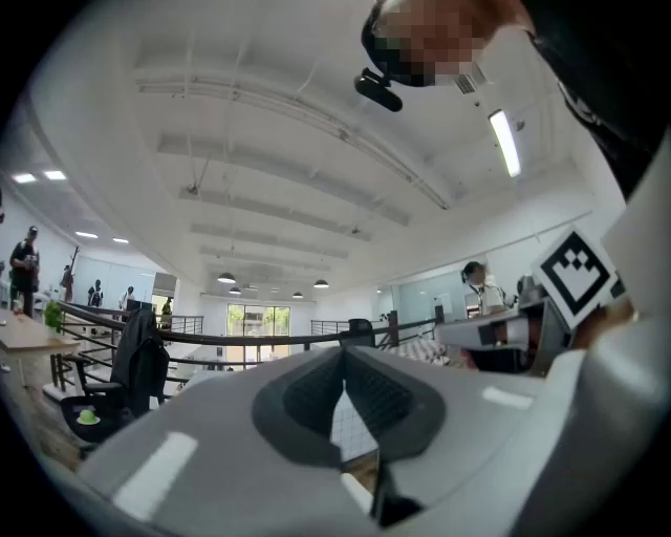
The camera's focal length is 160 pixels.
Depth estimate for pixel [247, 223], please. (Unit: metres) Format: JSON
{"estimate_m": 3.63}
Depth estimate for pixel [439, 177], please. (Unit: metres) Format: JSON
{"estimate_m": 2.28}
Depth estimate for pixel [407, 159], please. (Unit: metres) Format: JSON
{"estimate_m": 2.00}
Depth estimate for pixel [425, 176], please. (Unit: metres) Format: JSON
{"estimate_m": 2.29}
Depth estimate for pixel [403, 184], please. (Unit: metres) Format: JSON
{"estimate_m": 2.70}
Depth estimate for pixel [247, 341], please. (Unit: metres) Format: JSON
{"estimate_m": 1.20}
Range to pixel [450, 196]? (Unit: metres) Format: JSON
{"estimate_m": 2.68}
